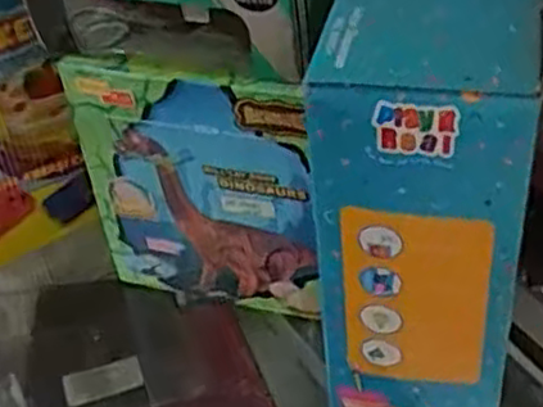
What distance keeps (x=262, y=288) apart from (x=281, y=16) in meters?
0.181

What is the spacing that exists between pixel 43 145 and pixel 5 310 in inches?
11.58

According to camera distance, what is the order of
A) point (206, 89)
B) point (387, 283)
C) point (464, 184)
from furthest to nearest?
point (206, 89), point (387, 283), point (464, 184)

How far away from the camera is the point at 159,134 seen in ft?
1.425

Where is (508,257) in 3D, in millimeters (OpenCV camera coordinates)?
(92, 21, 326)

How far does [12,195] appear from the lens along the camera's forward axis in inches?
20.33

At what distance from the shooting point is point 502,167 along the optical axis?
0.296m

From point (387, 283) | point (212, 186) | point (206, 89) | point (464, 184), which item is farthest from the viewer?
point (212, 186)

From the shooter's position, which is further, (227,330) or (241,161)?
(227,330)

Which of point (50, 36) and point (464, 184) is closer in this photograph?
point (464, 184)

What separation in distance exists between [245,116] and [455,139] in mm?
139

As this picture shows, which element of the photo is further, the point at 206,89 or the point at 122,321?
the point at 122,321

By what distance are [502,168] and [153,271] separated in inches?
10.45

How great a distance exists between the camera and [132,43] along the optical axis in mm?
413

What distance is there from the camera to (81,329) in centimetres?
73.4

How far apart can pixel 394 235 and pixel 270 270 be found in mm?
158

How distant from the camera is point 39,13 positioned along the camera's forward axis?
42.3 cm

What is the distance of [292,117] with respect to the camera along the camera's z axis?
0.399 meters

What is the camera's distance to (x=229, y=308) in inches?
28.97

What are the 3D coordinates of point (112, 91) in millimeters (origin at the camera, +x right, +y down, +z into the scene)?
(-78, -55, 422)

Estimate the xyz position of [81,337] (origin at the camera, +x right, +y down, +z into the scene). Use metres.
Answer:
(-0.158, 0.111, 0.733)

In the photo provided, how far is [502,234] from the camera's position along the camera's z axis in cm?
32.0

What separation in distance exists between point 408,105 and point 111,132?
204 mm
